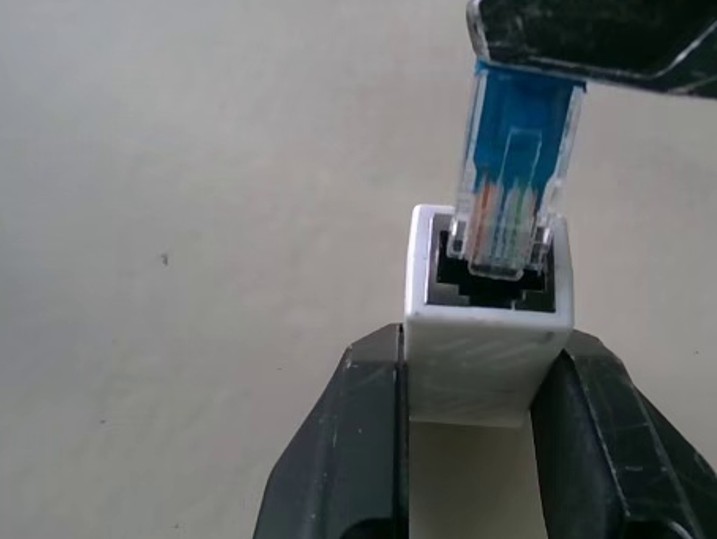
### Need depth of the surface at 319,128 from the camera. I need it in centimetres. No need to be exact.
13 cm

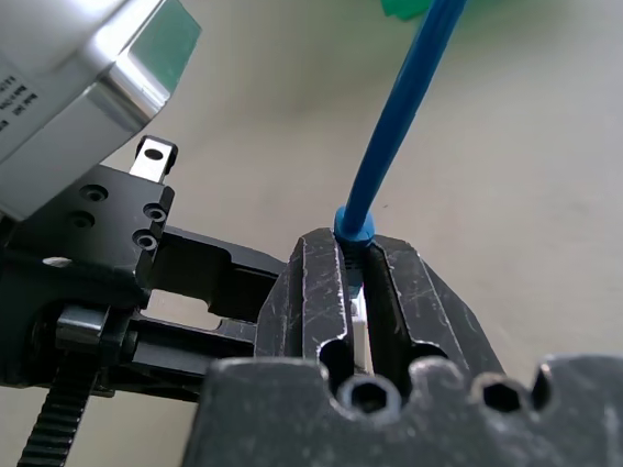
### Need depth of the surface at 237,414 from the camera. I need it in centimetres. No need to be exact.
5 cm

